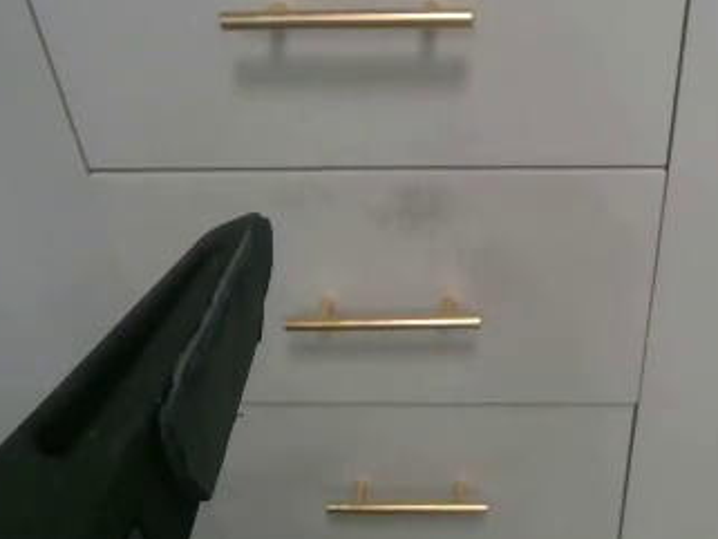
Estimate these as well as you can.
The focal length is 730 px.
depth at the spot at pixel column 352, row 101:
0.467 m.
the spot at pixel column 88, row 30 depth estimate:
0.473 m.
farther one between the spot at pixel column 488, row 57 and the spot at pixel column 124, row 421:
The spot at pixel column 488, row 57.
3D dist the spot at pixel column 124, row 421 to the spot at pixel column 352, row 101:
0.396 m.
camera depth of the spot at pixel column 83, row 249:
0.583 m.
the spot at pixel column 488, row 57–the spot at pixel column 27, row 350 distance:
0.457 m.
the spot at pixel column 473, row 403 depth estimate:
0.611 m.
